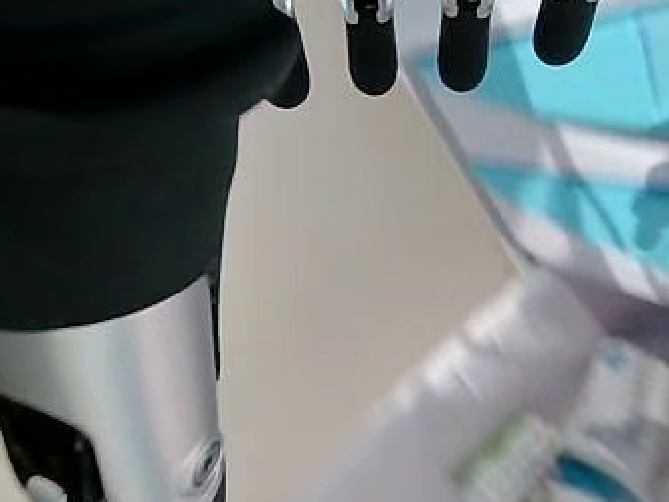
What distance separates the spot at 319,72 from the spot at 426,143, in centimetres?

~13.7 cm.

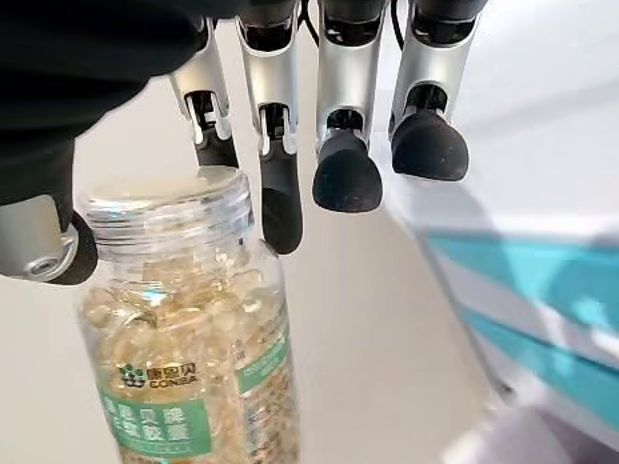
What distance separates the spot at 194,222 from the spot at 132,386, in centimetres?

~4.0 cm.

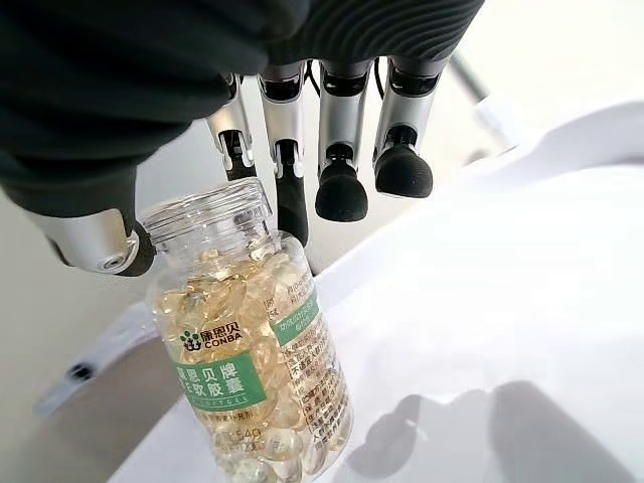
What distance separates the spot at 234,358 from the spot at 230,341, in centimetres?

~0.6 cm.

